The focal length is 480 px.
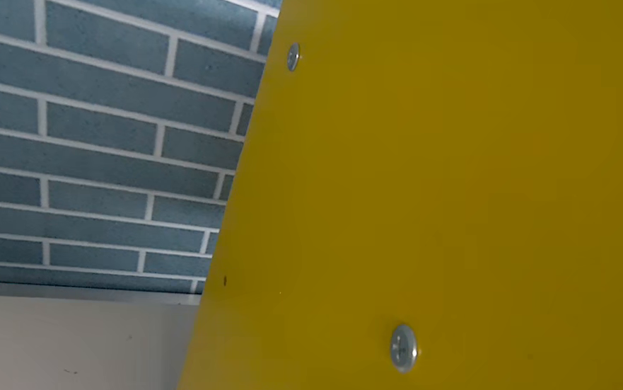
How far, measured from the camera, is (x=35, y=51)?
1.365 feet

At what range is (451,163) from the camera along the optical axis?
0.325ft

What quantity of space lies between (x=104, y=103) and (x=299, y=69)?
12.19 inches

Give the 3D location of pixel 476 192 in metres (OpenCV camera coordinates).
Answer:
(0.033, 0.000, 0.091)

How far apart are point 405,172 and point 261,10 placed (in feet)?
1.10

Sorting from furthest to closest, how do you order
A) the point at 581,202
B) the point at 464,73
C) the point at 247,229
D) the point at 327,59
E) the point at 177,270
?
the point at 177,270
the point at 247,229
the point at 327,59
the point at 464,73
the point at 581,202

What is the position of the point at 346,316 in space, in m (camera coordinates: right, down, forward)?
(0.011, 0.034, 0.137)

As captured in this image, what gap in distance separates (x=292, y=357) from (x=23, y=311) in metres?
0.46

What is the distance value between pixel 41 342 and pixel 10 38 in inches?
10.74

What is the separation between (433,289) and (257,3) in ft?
1.17

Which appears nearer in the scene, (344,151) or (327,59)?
(344,151)

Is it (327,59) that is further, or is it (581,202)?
(327,59)

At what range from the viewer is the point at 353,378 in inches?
5.09

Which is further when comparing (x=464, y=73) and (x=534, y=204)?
(x=464, y=73)

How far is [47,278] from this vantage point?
1.876ft

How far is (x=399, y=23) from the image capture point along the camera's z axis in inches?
4.93

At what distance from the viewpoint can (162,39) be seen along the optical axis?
16.60 inches

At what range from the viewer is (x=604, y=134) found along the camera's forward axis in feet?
0.22

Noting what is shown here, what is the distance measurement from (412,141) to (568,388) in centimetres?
6.3

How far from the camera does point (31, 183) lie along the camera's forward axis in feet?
1.62

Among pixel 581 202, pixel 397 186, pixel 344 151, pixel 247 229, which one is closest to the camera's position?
pixel 581 202

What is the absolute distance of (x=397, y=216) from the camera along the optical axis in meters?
0.12

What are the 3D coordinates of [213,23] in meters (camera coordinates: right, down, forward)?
(-0.076, -0.129, 0.417)
